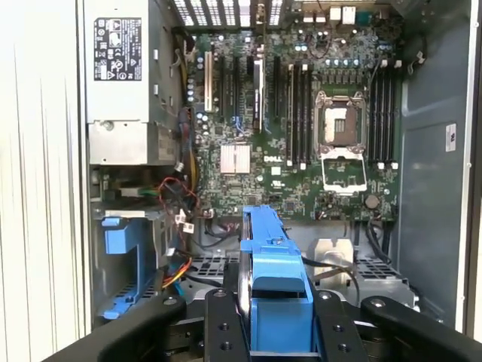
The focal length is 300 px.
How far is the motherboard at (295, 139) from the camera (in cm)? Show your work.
True size ≈ 29.6 cm
Edge pixels: (294, 22), (296, 219)
Size in pixels = sqrt((296 - 294)^2 + (219 - 22)^2) = 197 px
Distance from the camera = focal length * true size / size in pixels = 300 * 29.6 / 197 = 45.1 cm
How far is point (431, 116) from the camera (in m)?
0.38
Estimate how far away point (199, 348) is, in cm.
10.3
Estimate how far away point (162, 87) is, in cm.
35.8
